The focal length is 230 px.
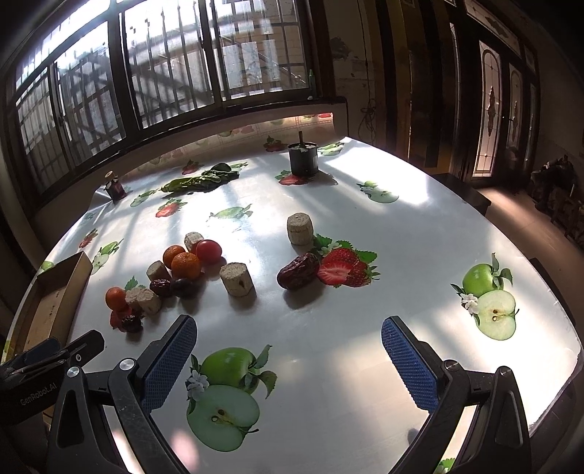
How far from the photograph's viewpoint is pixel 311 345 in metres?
0.17

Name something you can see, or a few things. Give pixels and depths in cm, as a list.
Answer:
- black pot [304, 158]: 41.1 cm

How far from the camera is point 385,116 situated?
1159 millimetres

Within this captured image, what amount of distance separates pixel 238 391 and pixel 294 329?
7.2 centimetres

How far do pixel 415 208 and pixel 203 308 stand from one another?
12.09 inches

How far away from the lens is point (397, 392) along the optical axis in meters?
0.13

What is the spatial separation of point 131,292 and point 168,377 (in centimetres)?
20.5

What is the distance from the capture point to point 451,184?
1093 millimetres

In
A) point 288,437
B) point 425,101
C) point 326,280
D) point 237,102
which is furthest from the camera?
point 237,102

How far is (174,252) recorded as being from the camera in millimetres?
253

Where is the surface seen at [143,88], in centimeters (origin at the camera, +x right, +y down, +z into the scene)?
(-93.3, -105.6, 92.4)

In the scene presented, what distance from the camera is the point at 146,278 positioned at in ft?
0.85

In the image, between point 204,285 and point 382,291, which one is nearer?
point 382,291

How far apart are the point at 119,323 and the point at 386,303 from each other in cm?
30.0

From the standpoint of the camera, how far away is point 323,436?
11.4 cm

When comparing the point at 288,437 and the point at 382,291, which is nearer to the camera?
the point at 288,437

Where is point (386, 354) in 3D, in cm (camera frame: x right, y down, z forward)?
(7.9, 8.3, 15.4)

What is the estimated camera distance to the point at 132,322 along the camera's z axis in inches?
7.50
